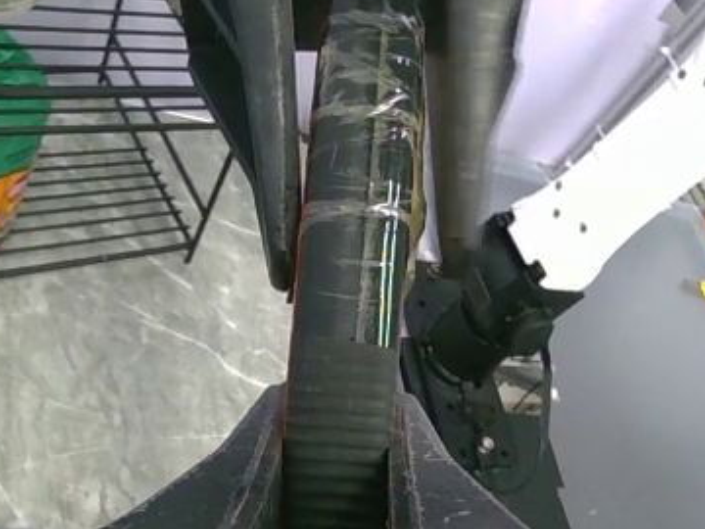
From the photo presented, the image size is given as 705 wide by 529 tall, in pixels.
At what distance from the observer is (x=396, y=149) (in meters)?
0.120

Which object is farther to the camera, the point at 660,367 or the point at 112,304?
the point at 660,367

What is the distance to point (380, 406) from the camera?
0.109m

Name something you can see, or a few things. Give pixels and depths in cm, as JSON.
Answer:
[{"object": "tube", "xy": [351, 236], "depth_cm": 11.5}]

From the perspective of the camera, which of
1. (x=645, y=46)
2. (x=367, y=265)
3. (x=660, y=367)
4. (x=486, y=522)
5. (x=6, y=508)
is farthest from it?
(x=645, y=46)

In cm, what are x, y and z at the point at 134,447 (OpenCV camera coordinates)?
(-13.8, 11.6, 48.1)

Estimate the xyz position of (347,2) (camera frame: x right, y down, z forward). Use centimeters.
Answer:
(-0.1, -4.1, 12.5)

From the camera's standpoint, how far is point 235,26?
0.127m

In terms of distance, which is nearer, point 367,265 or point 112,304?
point 367,265

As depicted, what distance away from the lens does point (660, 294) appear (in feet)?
2.814

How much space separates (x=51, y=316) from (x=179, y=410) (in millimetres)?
105

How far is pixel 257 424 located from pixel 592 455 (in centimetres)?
59.1

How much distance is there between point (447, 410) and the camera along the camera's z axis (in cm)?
59.9

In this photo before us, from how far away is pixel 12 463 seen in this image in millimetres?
443

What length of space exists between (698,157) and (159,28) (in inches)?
18.15

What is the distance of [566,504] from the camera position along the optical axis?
1.979 ft

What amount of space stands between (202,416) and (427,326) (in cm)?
21.1

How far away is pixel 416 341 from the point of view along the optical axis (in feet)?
2.058
